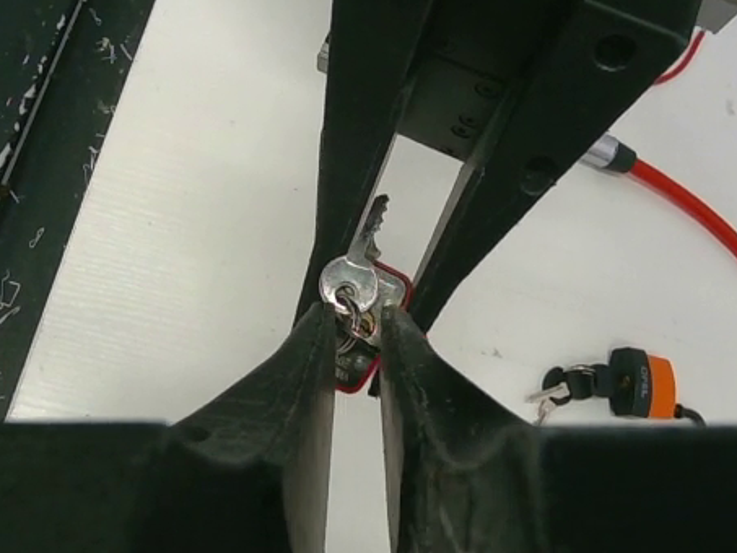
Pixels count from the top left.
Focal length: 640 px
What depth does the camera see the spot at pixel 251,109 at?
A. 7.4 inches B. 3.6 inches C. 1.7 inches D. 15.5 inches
D

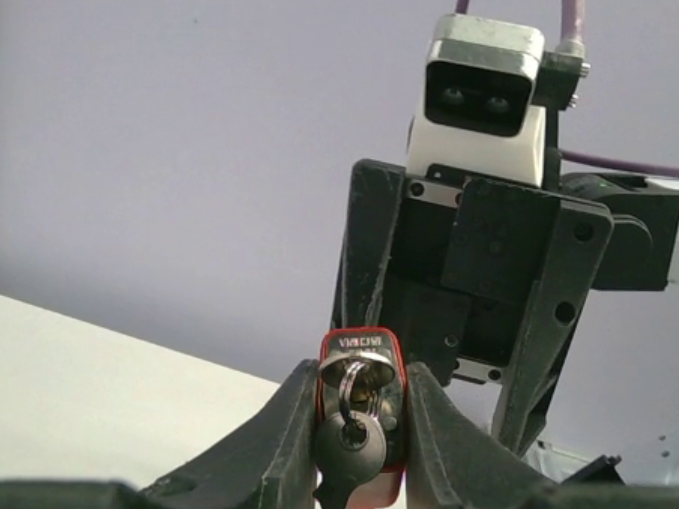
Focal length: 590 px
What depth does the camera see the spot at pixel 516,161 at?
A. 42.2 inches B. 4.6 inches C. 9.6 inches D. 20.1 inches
C

